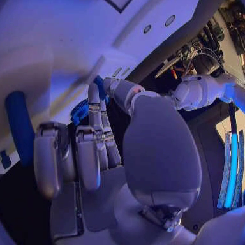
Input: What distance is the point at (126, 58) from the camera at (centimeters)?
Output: Around 13.8 cm.
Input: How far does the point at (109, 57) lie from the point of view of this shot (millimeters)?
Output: It's about 107 mm away.
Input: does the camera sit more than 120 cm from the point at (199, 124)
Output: Yes.
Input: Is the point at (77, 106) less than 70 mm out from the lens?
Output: No.
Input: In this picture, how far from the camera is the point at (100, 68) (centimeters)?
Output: Close to 11.0 cm.
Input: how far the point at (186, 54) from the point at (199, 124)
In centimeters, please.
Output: My estimate is 185.7 cm.
